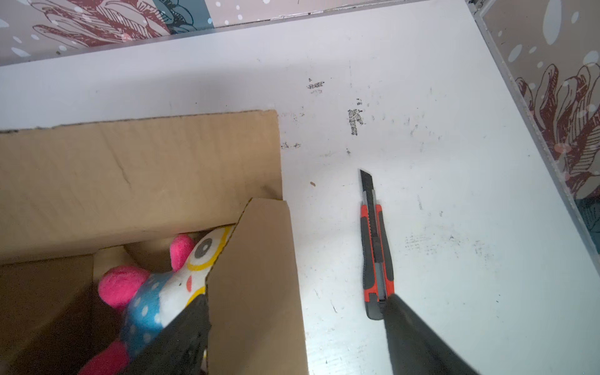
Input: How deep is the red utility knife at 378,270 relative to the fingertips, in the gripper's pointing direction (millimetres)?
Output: The axial distance from the jaws to the red utility knife at 378,270 is 147 mm.
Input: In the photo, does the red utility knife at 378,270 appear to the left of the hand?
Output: no
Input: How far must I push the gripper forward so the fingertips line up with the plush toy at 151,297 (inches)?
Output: Looking down the gripper's axis, the fingertips are behind the plush toy at 151,297 by 2.8 in.
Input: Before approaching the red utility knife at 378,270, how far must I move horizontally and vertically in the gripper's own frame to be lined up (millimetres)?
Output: To line the gripper up with the red utility knife at 378,270 in its own frame, it should move 112 mm right and 143 mm down.
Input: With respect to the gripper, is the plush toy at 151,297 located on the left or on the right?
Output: With the gripper as reference, the plush toy at 151,297 sits to the left.
